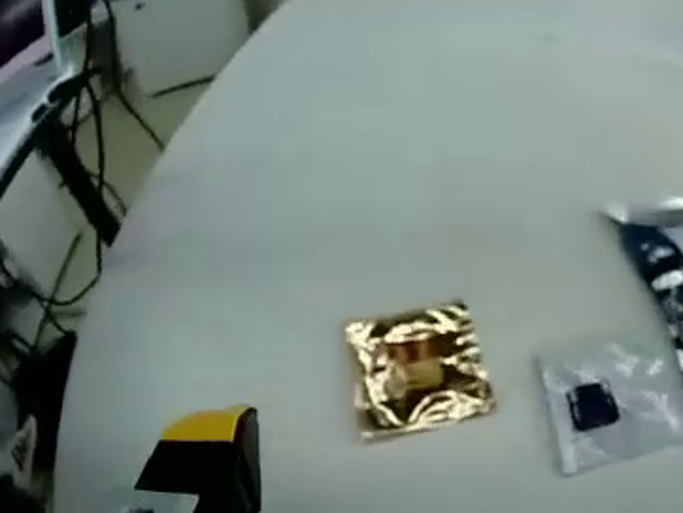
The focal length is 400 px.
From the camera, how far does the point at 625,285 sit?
0.582 ft

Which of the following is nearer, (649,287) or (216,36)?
(649,287)

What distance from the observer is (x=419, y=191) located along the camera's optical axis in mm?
260

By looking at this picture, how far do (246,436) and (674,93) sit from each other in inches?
18.55

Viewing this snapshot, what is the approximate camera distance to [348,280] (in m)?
0.227

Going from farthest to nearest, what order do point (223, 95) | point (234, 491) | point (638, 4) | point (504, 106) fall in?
1. point (638, 4)
2. point (223, 95)
3. point (504, 106)
4. point (234, 491)

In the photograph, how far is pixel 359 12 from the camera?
0.562 metres

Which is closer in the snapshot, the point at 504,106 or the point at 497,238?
the point at 497,238

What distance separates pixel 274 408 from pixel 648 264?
21.9 centimetres

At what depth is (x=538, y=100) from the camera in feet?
1.006

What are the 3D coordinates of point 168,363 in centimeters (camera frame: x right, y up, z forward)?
(-10.8, -6.2, 22.0)

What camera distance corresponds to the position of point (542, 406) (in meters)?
0.155

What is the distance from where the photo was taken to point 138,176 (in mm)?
1785

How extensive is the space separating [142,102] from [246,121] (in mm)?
2620

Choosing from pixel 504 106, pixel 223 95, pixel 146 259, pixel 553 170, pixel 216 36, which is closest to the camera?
pixel 553 170

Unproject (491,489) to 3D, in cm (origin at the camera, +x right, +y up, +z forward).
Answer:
(5.5, -10.0, 13.9)

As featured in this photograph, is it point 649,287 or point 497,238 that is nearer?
point 649,287

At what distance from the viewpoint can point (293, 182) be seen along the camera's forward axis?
11.64 inches

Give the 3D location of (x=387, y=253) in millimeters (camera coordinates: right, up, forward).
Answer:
(27, 2, 232)

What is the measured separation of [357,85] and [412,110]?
8.2cm

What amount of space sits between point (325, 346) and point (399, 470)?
2.88 inches

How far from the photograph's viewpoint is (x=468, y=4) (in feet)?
1.710

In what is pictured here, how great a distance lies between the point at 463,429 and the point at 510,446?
2.2 centimetres
